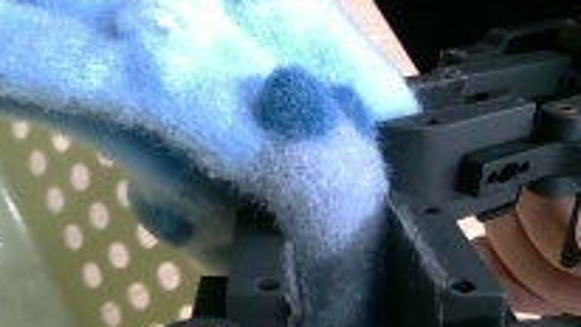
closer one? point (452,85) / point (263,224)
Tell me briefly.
Pretty sure it's point (263,224).
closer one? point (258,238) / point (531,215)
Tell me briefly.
Pretty sure it's point (258,238).
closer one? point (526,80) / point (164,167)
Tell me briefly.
Pretty sure it's point (164,167).
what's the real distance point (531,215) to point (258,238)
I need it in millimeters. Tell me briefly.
124 mm
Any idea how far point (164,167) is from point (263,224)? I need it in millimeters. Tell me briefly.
Somewhere around 18 mm.
